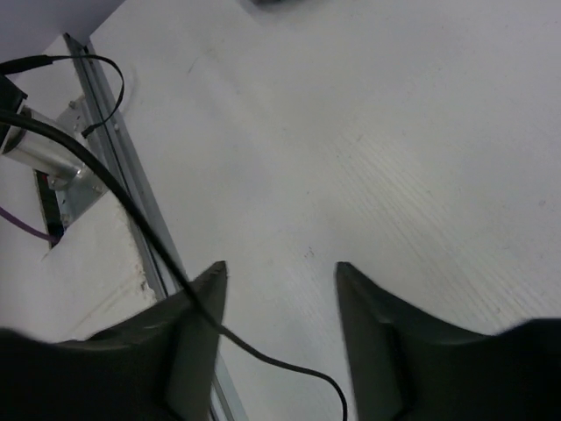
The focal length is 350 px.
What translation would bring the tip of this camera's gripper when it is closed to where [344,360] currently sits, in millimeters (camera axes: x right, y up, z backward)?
(45, -85, -103)

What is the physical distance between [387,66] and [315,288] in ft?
0.69

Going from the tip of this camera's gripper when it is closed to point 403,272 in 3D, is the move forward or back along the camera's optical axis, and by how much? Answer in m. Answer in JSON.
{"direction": "forward", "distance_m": 0.104}

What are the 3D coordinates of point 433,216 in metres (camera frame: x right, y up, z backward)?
(0.111, -0.002, -0.256)

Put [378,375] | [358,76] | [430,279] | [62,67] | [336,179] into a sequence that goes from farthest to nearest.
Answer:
[62,67] → [358,76] → [336,179] → [430,279] → [378,375]

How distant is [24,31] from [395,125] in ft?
2.13

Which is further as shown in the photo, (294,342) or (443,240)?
(294,342)

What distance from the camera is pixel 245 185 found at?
1.115ft

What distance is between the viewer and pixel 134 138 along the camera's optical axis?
441 mm

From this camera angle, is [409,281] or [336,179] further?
[336,179]

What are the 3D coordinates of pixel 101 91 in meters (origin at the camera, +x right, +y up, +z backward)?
(-0.274, 0.181, -0.510)

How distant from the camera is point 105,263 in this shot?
382 mm

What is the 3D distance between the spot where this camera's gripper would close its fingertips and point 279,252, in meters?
0.15

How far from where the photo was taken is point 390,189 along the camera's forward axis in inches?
10.91

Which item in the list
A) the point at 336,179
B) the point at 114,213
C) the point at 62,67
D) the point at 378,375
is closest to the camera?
the point at 378,375

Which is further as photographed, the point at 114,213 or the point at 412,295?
the point at 114,213

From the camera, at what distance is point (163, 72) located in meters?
0.46

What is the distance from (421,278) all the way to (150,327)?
0.21 m

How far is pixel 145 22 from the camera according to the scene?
519mm

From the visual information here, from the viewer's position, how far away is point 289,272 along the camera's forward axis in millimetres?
291

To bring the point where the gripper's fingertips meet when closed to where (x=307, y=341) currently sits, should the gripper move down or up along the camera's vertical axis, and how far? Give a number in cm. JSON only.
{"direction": "down", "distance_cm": 7.7}

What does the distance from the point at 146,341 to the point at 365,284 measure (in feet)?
0.23

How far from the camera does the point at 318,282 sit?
0.28 m

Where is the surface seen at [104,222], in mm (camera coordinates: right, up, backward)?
(-212, -11, -404)

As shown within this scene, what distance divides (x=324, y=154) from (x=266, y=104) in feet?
0.32

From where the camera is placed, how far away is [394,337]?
7.0 cm

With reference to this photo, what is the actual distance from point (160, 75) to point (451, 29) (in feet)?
1.16
